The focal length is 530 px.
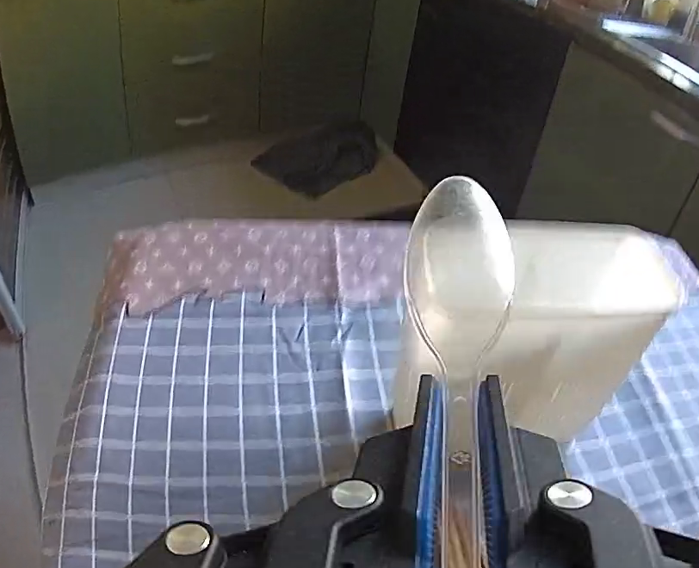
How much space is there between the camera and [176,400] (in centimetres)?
36.5

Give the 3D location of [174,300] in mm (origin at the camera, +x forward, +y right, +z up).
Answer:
(433, -150, -15)

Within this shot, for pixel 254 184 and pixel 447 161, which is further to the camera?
pixel 254 184

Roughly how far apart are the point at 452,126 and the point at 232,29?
0.771m

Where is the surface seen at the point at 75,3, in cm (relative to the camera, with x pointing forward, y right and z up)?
(123.1, -84.0, 77.7)

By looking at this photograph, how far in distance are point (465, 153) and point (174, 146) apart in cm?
100.3

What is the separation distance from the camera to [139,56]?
145.3cm

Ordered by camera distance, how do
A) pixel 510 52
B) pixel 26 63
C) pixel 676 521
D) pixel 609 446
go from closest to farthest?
pixel 676 521, pixel 609 446, pixel 510 52, pixel 26 63

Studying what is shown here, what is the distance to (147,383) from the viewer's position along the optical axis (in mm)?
373

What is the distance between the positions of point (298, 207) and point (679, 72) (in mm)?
1208

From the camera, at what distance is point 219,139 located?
5.934 ft

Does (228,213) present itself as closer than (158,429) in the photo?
No

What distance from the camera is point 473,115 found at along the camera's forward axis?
1358 mm

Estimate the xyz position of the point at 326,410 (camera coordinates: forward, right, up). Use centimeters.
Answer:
(36.8, -1.8, -8.9)

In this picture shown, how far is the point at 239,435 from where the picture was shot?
1.146 ft

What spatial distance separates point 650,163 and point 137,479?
0.975 m

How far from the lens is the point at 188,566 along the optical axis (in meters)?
0.068

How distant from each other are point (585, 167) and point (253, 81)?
1158mm

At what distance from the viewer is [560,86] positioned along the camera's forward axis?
103.5cm

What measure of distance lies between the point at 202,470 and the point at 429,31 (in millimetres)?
1433

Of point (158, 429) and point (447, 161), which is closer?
point (158, 429)

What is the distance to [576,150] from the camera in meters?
1.053

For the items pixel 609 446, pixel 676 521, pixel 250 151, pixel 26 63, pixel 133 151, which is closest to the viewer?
pixel 676 521
